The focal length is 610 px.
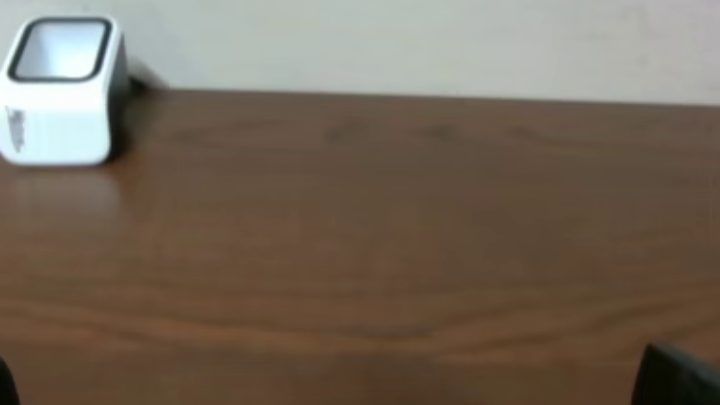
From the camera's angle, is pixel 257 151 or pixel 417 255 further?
pixel 257 151

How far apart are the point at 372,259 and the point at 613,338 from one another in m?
0.143

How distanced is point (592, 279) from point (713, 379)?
0.318 metres

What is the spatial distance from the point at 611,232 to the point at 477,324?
145mm

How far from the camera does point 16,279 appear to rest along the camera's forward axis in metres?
0.351

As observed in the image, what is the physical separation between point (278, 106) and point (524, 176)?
0.779ft

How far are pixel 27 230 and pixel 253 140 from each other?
0.195 meters

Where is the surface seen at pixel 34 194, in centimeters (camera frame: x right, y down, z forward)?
(-23.7, -0.5, 42.8)

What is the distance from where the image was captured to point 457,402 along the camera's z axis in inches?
11.83

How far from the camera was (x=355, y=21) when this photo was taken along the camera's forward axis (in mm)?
576

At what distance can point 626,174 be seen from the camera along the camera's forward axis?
505 mm

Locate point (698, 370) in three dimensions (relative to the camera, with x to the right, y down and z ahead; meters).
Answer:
(0.046, 0.023, 0.087)

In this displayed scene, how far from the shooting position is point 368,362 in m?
0.318

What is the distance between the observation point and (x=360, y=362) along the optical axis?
31.8 centimetres

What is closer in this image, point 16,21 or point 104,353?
point 104,353

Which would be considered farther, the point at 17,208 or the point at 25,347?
the point at 17,208

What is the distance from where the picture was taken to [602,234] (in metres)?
0.430

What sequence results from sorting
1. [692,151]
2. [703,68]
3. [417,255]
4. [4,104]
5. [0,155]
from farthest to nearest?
[703,68]
[692,151]
[0,155]
[4,104]
[417,255]

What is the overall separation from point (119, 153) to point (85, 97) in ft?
0.199

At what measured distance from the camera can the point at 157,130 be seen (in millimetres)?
526

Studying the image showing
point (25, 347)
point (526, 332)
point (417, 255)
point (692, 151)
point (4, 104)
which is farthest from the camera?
point (692, 151)

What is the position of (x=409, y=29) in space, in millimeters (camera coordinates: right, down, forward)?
(46, -165, 582)

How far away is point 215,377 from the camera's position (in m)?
0.302
